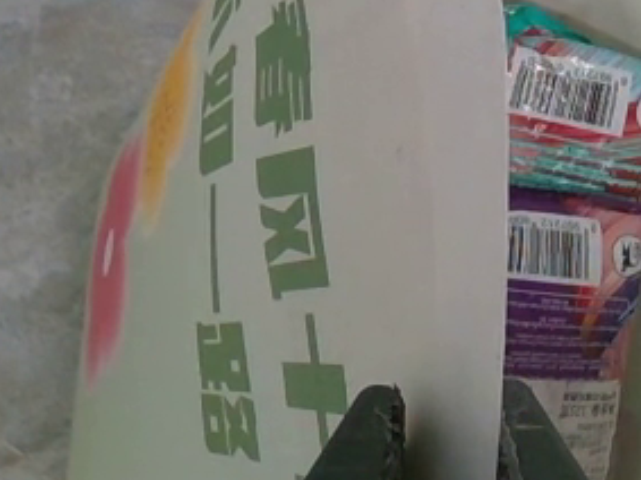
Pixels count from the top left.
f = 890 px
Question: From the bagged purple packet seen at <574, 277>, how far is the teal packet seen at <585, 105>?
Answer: 49 mm

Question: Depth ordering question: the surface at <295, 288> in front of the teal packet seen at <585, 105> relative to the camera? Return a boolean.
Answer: True

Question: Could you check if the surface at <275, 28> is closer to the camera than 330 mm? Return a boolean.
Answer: True

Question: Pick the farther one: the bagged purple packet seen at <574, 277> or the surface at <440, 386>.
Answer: The bagged purple packet seen at <574, 277>

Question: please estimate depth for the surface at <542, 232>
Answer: 227 mm

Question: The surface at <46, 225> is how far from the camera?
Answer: 321 mm

